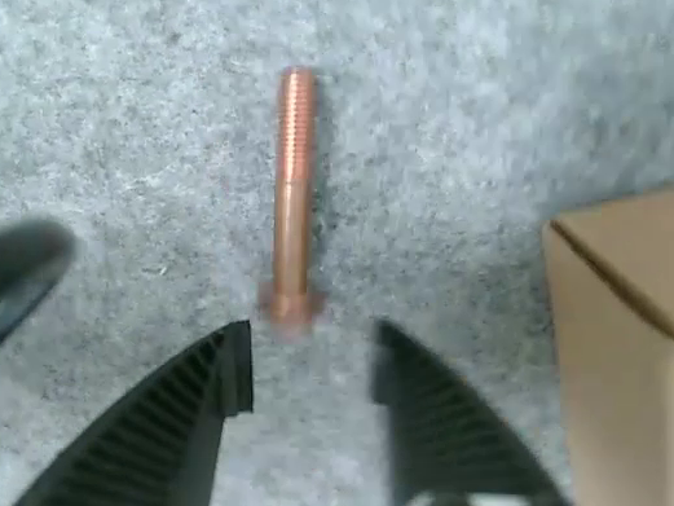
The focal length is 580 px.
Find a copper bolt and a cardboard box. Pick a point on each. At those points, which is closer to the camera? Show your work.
Copper bolt: pixel (289, 299), depth ≈ 17.9 cm
Cardboard box: pixel (625, 259), depth ≈ 14.1 cm
Comparison: 14.1 < 17.9
Closer to the camera: cardboard box
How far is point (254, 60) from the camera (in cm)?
15.6
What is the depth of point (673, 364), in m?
0.12
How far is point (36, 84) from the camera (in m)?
0.16
